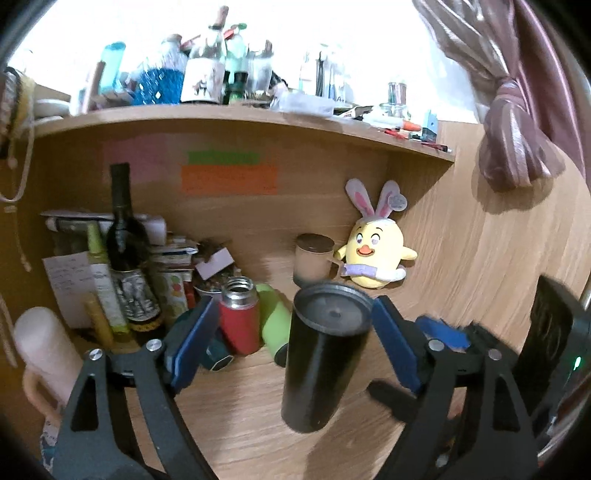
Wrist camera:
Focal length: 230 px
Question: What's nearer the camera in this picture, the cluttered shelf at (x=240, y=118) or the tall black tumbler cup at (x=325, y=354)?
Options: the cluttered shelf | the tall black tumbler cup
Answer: the tall black tumbler cup

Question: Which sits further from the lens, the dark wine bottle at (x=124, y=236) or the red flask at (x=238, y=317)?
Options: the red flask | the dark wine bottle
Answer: the red flask

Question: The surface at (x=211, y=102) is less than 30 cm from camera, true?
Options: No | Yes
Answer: Yes

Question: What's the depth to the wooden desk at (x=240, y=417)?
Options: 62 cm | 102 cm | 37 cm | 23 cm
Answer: 23 cm

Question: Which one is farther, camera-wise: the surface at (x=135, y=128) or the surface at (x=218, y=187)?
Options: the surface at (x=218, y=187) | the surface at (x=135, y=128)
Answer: the surface at (x=218, y=187)

